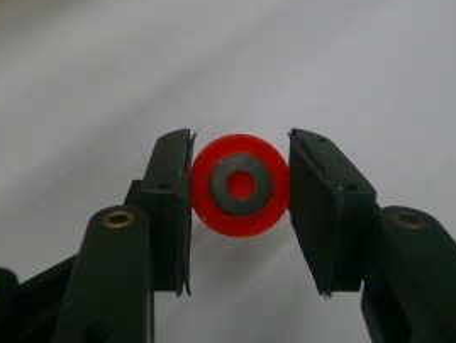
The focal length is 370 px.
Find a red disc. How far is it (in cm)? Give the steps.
Position in the image: (234, 226)
Endpoints: (239, 134), (239, 236)
Apparent size = 236 - 134 = 102 px
Physical size ≈ 2.5 cm
Depth = focal length * physical size / apparent size = 370 * 2.5 / 102 = 9.1 cm
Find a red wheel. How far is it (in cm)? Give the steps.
Position in the image: (239, 174)
Endpoints: (239, 134), (239, 236)
Apparent size = 236 - 134 = 102 px
Physical size ≈ 2.5 cm
Depth = focal length * physical size / apparent size = 370 * 2.5 / 102 = 9.1 cm
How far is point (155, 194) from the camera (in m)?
0.07
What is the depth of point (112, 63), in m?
0.17
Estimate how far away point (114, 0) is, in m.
0.18
